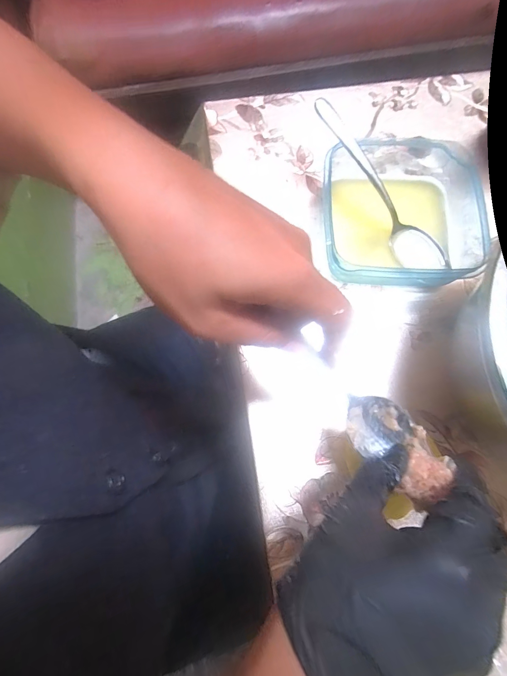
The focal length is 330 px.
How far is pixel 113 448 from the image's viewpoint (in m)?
0.196

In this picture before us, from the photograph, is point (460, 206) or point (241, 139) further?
point (241, 139)

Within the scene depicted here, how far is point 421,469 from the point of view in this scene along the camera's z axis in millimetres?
195

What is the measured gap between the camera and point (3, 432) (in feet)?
0.511

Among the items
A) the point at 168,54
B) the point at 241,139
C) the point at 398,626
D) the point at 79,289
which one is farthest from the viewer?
the point at 79,289

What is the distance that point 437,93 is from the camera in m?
0.373

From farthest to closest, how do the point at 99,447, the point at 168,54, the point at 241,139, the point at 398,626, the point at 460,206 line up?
the point at 168,54 → the point at 241,139 → the point at 460,206 → the point at 99,447 → the point at 398,626

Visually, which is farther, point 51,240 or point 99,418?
point 51,240

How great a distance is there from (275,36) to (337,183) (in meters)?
0.845

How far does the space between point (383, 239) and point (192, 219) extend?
9.57 inches

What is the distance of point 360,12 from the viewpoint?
840 mm

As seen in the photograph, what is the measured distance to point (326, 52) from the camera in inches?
35.34

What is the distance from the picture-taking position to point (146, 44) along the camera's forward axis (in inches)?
35.03

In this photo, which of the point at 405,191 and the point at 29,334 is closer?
the point at 29,334

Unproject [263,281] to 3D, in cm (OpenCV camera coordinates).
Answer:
(0.4, -2.4, 14.0)

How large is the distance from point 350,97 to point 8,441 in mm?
439

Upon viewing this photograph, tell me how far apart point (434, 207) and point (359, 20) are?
86.4cm

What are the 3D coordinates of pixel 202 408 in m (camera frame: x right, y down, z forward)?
(-0.066, 0.091, 0.427)

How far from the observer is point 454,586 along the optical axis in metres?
0.132

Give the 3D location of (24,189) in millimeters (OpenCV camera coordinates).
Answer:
(-638, -412, 920)

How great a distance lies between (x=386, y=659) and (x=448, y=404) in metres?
0.199

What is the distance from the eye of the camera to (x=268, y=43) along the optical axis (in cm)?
88.0
